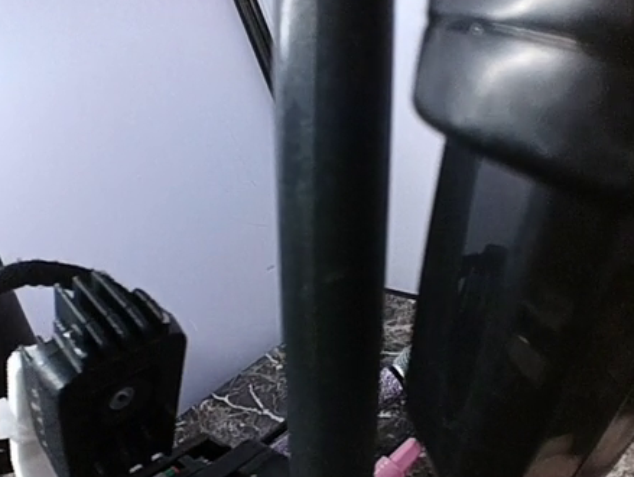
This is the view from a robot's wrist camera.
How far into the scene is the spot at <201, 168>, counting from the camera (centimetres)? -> 81.7
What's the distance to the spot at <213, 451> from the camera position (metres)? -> 0.171
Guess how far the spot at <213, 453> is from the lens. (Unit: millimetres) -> 171
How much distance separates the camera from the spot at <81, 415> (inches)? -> 3.7
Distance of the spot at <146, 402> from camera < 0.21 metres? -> yep
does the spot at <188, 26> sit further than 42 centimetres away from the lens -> yep
